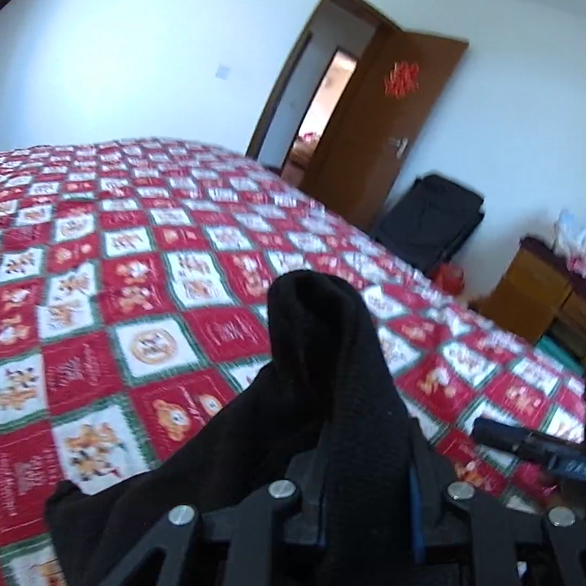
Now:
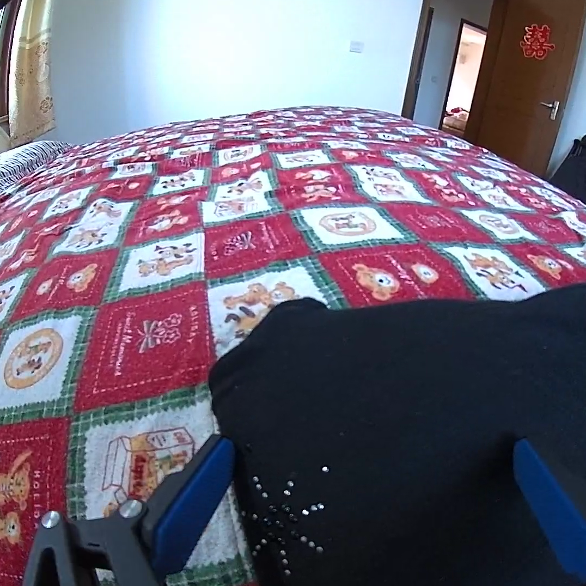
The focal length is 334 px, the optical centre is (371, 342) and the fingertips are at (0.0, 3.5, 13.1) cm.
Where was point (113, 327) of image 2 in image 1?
out of view
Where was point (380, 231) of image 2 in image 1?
[179, 354]
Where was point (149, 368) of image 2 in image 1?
[32, 509]
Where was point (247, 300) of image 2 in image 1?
[82, 443]
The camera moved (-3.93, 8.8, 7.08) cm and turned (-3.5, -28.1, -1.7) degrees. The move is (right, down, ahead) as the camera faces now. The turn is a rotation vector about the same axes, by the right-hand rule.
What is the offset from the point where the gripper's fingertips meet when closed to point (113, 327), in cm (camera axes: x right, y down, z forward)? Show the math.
In image 1: out of view, so can't triangulate
Depth ≈ 16.6 cm
Right of the camera ≈ -16.5 cm
Down from the camera ≈ -1.0 cm
From the fingertips = (right, down, depth) - fingertips = (-16.5, -1.0, 16.6) - (0.0, 3.5, 13.1) = (-16.5, -4.5, 3.5) cm
If I closed now, would that point be between the fingertips? no
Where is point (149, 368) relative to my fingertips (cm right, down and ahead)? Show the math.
In image 1: (32, 509)
Lens distortion: too large to triangulate
Depth ≈ 15.1 cm
Right of the camera ≈ -12.0 cm
Down from the camera ≈ 1.4 cm
From the fingertips = (right, down, depth) - fingertips = (-12.0, 1.4, 15.1) - (0.0, 3.5, 13.1) = (-12.0, -2.1, 2.0) cm
If I closed now, would that point be between the fingertips? no
